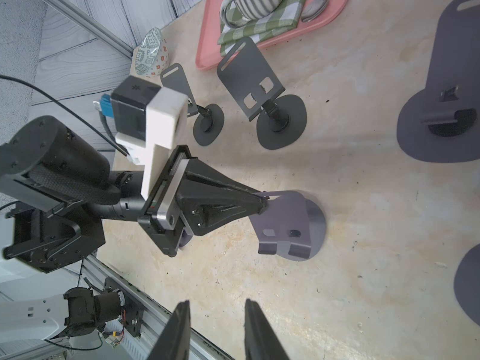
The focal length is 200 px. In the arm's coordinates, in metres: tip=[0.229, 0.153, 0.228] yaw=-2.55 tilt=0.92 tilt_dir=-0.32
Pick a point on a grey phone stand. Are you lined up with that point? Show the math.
Grey phone stand: at (209, 123)
Where the gripper would land if lowered straight down: (325, 264)
Offset right in the image ~ -0.192 m
Offset up in the image ~ 0.248 m
Image right, in the arm's axes = (cos(yaw), sin(yaw)) = (cos(-2.55), sin(-2.55)) = (-0.830, -0.558)
Image up, in the arm's axes = (-sin(yaw), cos(yaw)) = (0.558, -0.830)
Move = offset right * image right + offset up * image up = -0.192 * (-0.830, -0.558) + 0.248 * (0.558, -0.830) = (0.298, -0.099) m
New position = tip + move = (0.229, 0.153) + (0.298, -0.099) = (0.527, 0.054) m
Distance to move = sqrt(0.298**2 + (-0.099)**2) = 0.314 m
Lined up (within 0.02 m)? 0.314 >= 0.02, so no
